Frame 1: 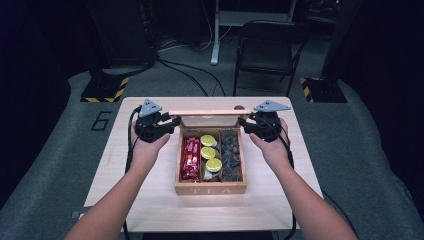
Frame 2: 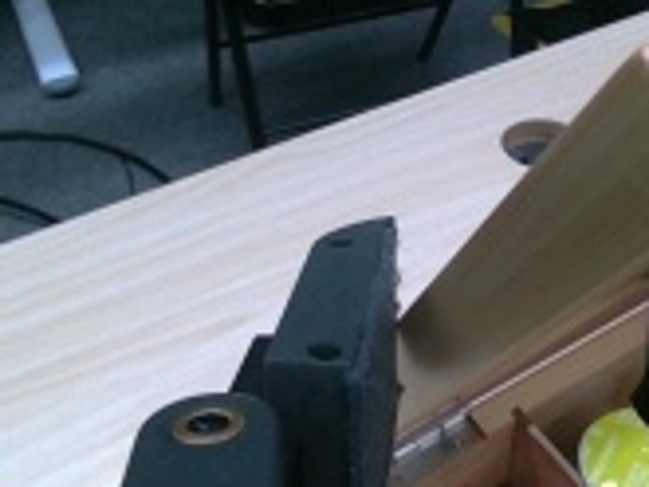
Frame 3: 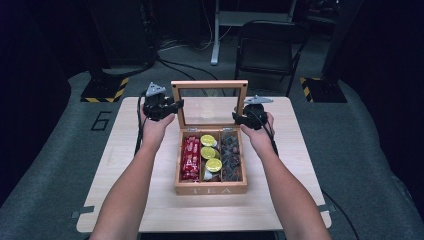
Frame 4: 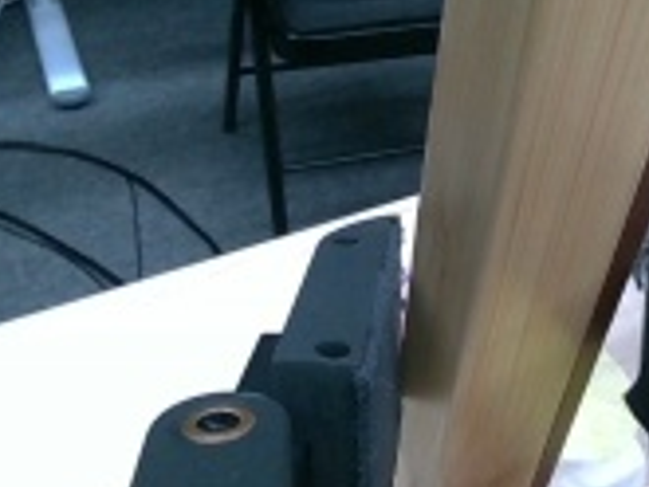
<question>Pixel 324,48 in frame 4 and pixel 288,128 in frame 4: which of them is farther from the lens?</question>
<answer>pixel 288,128 in frame 4</answer>
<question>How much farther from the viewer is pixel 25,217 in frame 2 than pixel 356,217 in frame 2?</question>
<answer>~0.997 m</answer>
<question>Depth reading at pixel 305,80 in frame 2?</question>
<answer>~1.717 m</answer>
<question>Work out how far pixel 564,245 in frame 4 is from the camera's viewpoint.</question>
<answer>~0.080 m</answer>
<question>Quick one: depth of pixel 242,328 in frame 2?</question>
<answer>~0.410 m</answer>
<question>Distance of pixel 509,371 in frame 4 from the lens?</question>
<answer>~0.091 m</answer>
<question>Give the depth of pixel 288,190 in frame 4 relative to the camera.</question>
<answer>~1.478 m</answer>
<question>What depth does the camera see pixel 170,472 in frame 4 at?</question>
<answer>~0.065 m</answer>
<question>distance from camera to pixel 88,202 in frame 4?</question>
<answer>~1.451 m</answer>
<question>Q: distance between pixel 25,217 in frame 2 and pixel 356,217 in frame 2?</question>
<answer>~1.111 m</answer>
